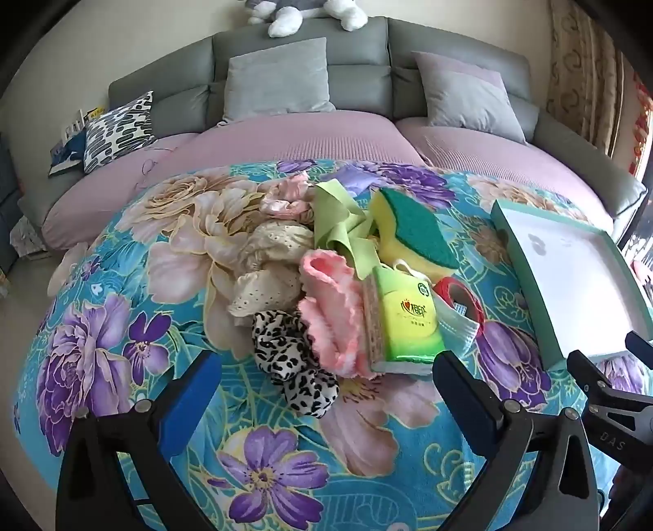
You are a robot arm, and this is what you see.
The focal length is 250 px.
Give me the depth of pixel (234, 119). 68.0cm
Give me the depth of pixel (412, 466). 12.2cm
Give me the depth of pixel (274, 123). 60.3cm
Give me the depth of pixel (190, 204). 32.4cm
